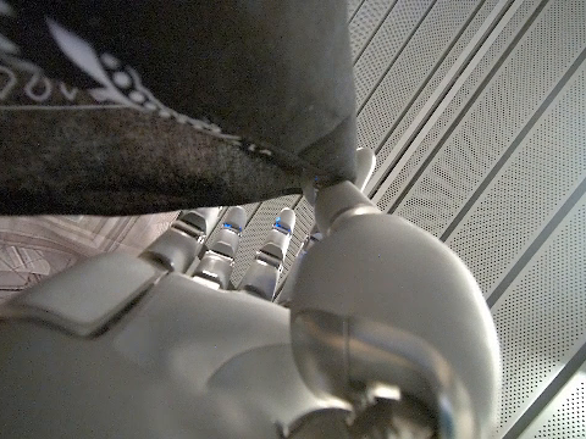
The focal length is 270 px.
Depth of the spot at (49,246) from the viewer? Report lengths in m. Approx. 0.493 metres.
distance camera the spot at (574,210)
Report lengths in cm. Approx. 79.8 centimetres.
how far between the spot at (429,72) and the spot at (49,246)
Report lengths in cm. Approx. 135.1 centimetres.
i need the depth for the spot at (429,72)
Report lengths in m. Approx. 1.153 metres.
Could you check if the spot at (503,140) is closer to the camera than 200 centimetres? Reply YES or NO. YES.
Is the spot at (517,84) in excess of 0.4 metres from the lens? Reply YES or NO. YES.
